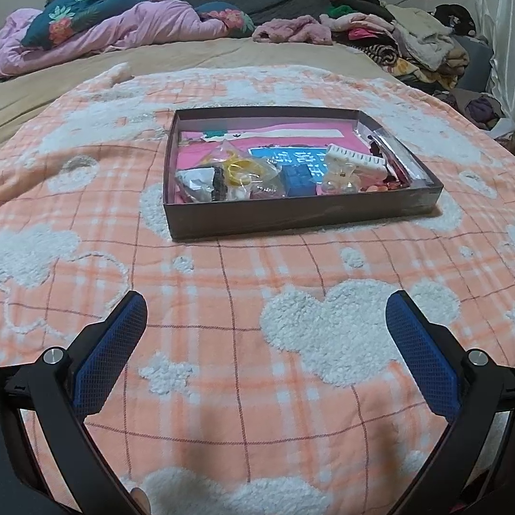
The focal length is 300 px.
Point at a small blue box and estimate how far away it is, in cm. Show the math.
Position in the image: (298, 178)
Edges: (282, 181), (312, 179)
Span in the image = sqrt((312 - 282)**2 + (181 - 179)**2) = 30 px
Actual span ~ 3.1 cm
Depth = focal length * actual span / span in the image = 300 * 3.1 / 30 = 31.0 cm
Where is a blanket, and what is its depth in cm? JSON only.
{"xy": [165, 21], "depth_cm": 114.8}
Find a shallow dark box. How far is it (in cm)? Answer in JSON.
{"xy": [191, 222], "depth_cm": 24.9}
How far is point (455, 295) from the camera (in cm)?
23.0
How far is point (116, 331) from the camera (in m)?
0.082
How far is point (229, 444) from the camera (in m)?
0.138
